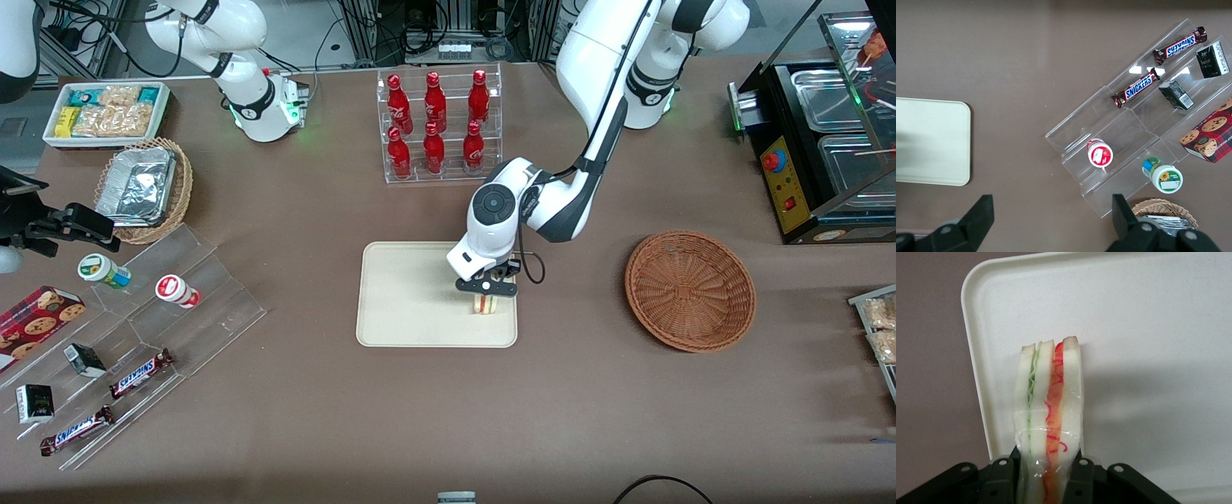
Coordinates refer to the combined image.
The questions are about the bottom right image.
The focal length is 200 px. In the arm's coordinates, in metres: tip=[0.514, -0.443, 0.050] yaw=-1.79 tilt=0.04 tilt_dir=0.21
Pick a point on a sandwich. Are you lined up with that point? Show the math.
Sandwich: pixel (1049, 420)
Going straight down, the gripper lands at: (1050, 445)
Offset right in the image ≈ 0.003 m
Offset up in the image ≈ 0.032 m
Image right, in the arm's axes = (cos(yaw), sin(yaw)) = (cos(-1.79), sin(-1.79)) = (-0.217, -0.976)
Image up, in the arm's axes = (-sin(yaw), cos(yaw)) = (0.976, -0.217)
Move = offset right × image right + offset up × image up = 0.003 × (-0.217, -0.976) + 0.032 × (0.976, -0.217) = (0.031, -0.010) m
Goal = tip + move = (0.514, -0.443) + (0.031, -0.010) = (0.545, -0.453) m
Distance to move = √(0.031² + (-0.010)²) = 0.033 m
Lined up (within 0.02 m)? 0.033 ≥ 0.02, so no
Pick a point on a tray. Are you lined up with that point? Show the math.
Tray: pixel (1148, 331)
Going straight down, the gripper lands at: (1050, 445)
Offset right in the image ≈ 0.093 m
Offset up in the image ≈ 0.094 m
Image right, in the arm's axes = (cos(yaw), sin(yaw)) = (cos(-1.79), sin(-1.79)) = (-0.217, -0.976)
Image up, in the arm's axes = (-sin(yaw), cos(yaw)) = (0.976, -0.217)
Move = offset right × image right + offset up × image up = 0.093 × (-0.217, -0.976) + 0.094 × (0.976, -0.217) = (0.072, -0.111) m
Goal = tip + move = (0.514, -0.443) + (0.072, -0.111) = (0.586, -0.554) m
Distance to move = √(0.072² + (-0.111)²) = 0.132 m
Lined up (within 0.02 m)? 0.132 ≥ 0.02, so no
